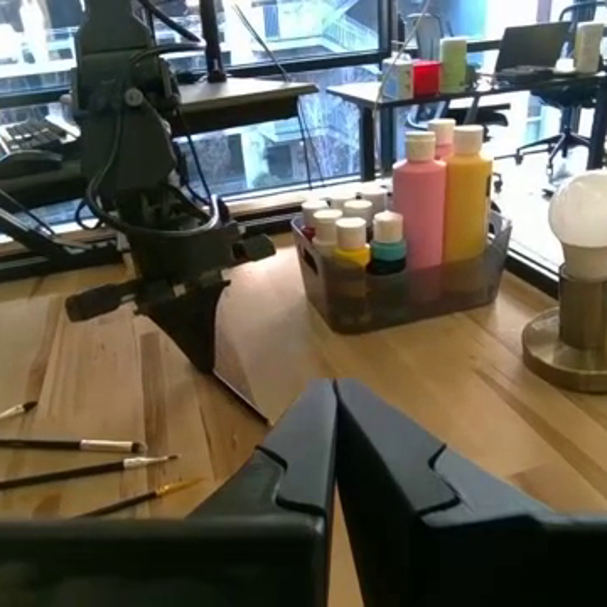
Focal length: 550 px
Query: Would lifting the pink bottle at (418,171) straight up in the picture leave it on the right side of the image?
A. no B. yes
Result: B.
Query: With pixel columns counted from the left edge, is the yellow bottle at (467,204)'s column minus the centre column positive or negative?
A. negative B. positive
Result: B.
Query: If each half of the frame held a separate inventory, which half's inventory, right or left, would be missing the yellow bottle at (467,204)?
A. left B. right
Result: A.
